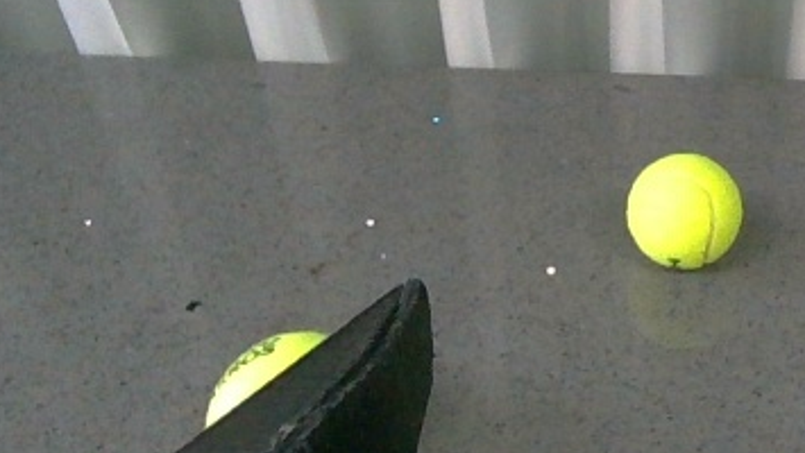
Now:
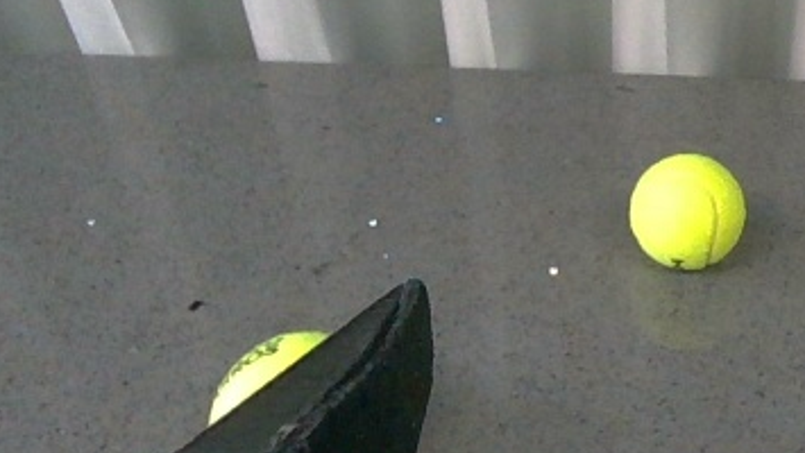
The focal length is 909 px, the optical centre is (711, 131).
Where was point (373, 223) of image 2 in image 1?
[370, 222]
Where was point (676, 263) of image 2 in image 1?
[673, 263]
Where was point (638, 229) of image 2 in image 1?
[635, 229]
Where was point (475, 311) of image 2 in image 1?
[472, 311]
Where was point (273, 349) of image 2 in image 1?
[269, 350]
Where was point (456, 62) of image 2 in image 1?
[454, 62]
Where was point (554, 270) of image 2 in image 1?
[551, 270]
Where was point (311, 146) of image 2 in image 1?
[309, 146]
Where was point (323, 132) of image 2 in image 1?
[320, 133]
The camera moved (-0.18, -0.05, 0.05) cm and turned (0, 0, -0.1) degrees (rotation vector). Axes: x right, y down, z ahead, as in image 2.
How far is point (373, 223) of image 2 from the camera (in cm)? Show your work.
Match in image 1: (370, 222)
Lens distortion: small
Without the rotation = (370, 222) rotated by (0, 0, 0.1) degrees = (370, 221)
Disparity in x = 370 - 373 = -3 px, too small to triangulate
Depth by eye ≈ 56.5 cm
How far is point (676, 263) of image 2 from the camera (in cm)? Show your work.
Match in image 1: (673, 263)
Lens distortion: small
Without the rotation = (673, 263) rotated by (0, 0, 0.1) degrees = (673, 263)
Disparity in x = 673 - 676 = -3 px, too small to triangulate
Depth by eye ≈ 52.4 cm
